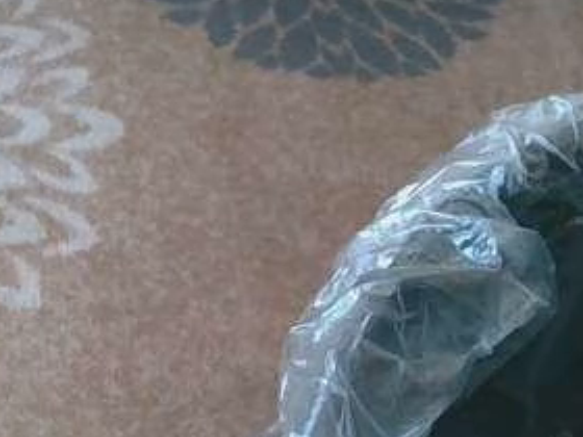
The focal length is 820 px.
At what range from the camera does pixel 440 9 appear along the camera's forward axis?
763 millimetres

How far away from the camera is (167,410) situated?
46.6 cm

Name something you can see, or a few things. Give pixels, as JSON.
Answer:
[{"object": "liner", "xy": [409, 321]}]

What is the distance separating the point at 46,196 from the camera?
0.541 m

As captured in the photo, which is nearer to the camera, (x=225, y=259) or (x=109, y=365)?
(x=109, y=365)

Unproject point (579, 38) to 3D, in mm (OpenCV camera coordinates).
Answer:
(259, -159, 782)

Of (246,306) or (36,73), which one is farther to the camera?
(36,73)

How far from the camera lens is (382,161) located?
0.632 metres

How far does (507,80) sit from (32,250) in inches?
16.76

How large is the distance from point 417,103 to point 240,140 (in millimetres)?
158

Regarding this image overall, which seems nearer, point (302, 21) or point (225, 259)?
point (225, 259)

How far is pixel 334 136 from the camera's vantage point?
63.6 centimetres

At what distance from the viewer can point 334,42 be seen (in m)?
0.703

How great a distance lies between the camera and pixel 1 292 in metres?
0.489

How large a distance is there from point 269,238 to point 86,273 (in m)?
0.127

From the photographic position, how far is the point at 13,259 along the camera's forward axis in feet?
1.658

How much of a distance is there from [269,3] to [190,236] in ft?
0.851

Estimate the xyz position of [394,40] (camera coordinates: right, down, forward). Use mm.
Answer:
(86, -147, 723)
